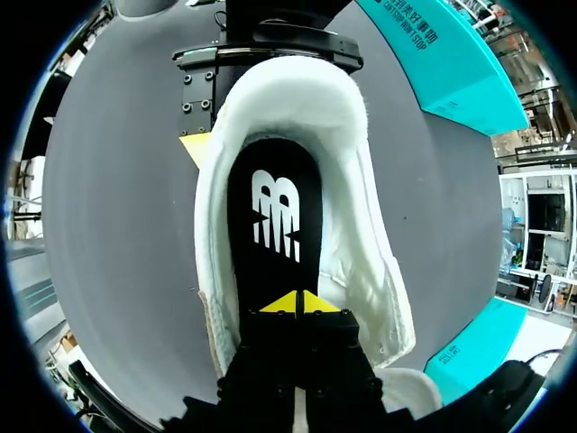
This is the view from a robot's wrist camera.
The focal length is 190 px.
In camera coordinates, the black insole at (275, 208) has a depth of 11.5 centimetres.
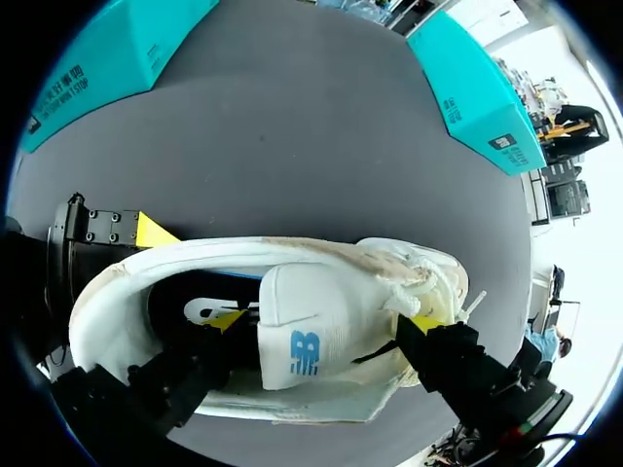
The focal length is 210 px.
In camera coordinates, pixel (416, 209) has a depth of 21.7 centimetres.
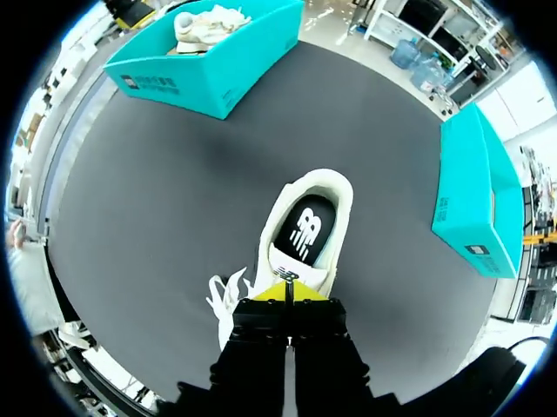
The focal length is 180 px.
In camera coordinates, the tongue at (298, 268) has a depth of 14.7 centimetres.
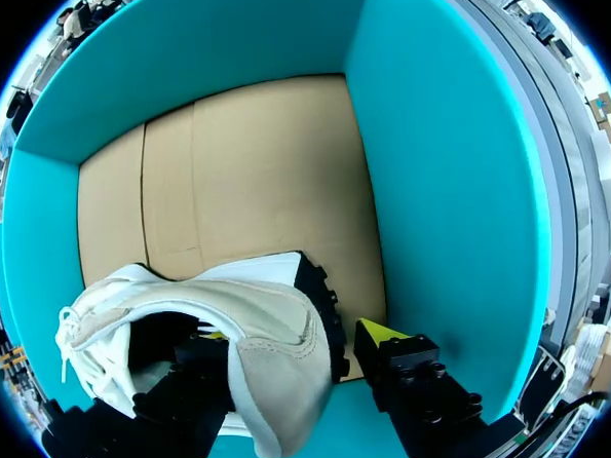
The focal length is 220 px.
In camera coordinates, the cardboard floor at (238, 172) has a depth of 16.5 centimetres.
